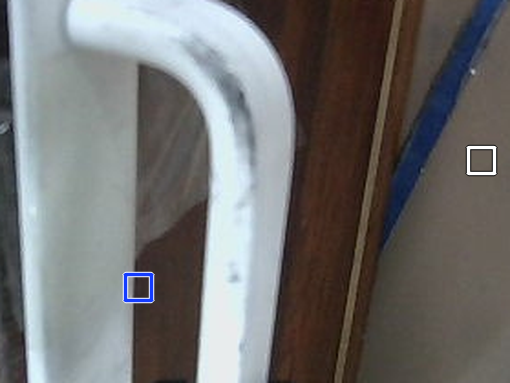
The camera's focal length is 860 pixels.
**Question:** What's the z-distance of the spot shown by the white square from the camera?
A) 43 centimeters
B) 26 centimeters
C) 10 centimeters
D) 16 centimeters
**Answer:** B)

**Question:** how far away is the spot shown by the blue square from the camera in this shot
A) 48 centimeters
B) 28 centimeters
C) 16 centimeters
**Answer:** C)

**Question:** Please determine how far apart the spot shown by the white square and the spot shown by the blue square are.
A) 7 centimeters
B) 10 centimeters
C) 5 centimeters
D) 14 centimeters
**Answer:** D)

